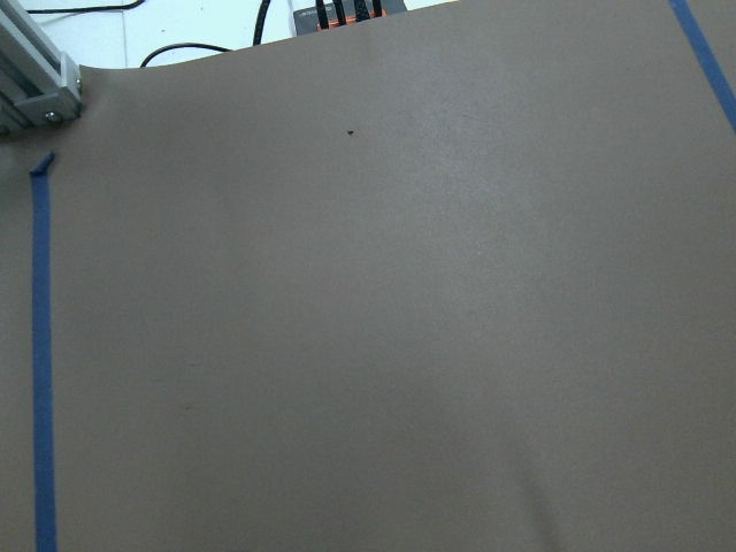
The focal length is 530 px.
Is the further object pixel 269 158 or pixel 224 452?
pixel 269 158

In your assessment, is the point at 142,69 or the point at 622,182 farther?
the point at 142,69

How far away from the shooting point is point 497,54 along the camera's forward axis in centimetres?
32.7

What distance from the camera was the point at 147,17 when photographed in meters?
0.493

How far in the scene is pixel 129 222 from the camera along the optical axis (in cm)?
30.3

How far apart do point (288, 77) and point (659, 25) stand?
0.759 feet

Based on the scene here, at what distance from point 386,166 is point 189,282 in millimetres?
128

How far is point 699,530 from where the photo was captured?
0.234m

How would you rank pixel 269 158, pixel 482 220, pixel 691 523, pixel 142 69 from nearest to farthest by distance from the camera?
pixel 691 523
pixel 482 220
pixel 269 158
pixel 142 69

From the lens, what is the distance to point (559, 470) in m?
0.246

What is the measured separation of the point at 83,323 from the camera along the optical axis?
285 millimetres

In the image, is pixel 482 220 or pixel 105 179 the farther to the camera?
pixel 105 179

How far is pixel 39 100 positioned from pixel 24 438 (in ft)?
0.609

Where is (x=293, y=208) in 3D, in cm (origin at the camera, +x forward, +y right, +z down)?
(30.0, -4.3, -3.7)

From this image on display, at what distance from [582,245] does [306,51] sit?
20.5cm

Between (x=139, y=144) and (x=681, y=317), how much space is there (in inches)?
12.44

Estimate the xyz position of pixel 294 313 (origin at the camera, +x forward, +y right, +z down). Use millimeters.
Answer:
(280, -39, 21)

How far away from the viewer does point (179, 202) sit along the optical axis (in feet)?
1.002

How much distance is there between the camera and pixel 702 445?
24.6 centimetres

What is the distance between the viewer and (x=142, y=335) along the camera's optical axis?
280 mm

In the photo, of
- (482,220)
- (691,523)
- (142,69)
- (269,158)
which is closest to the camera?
(691,523)

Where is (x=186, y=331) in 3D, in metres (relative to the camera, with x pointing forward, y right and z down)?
(0.280, -0.096, 0.030)

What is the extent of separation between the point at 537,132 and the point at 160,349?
241 millimetres
